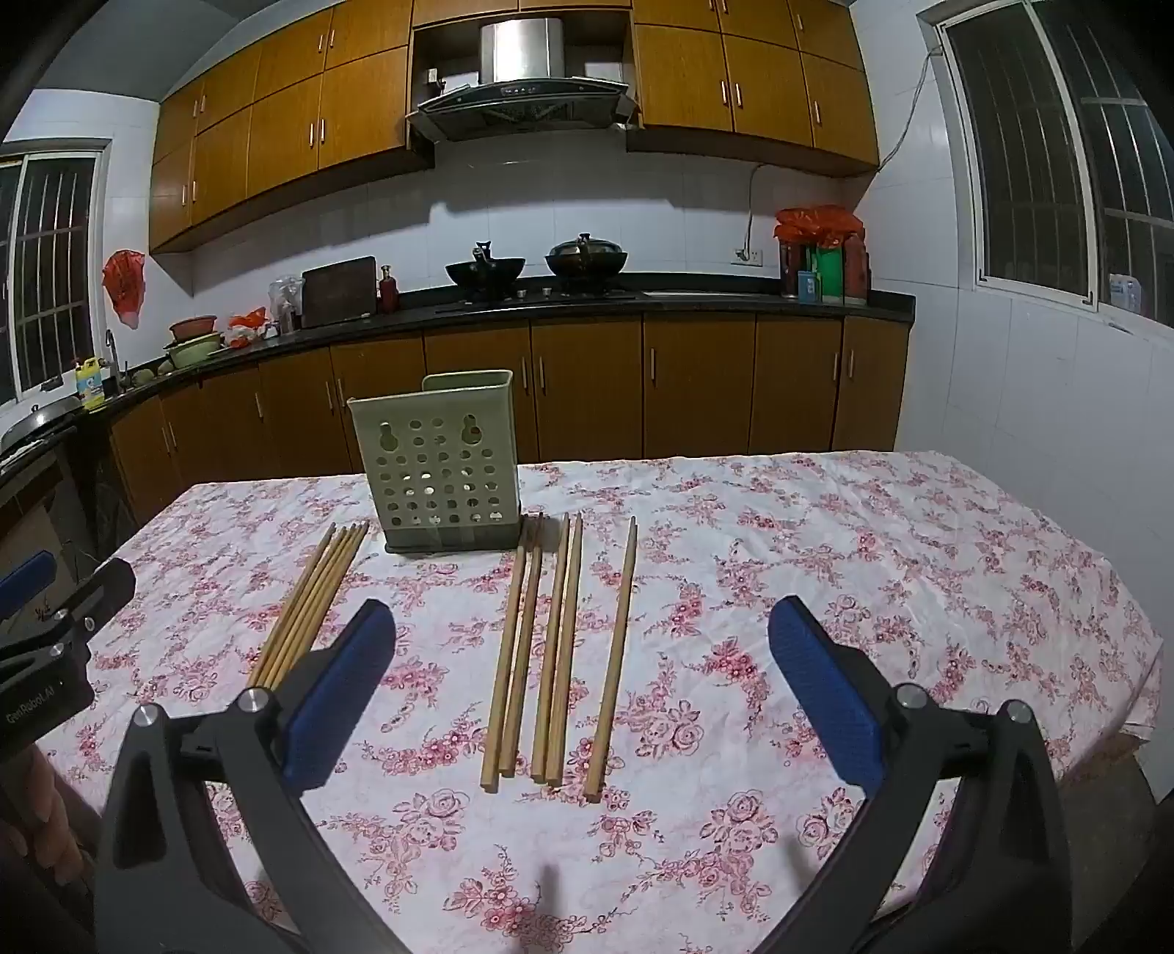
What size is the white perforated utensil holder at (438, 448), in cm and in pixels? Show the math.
True size ≈ 15.9 cm
Edge pixels: (429, 375), (439, 550)
Size in pixels = sqrt((439 - 429)^2 + (550 - 375)^2) = 175 px
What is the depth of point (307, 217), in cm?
171.6
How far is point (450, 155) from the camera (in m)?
1.664
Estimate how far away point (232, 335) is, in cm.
175.8
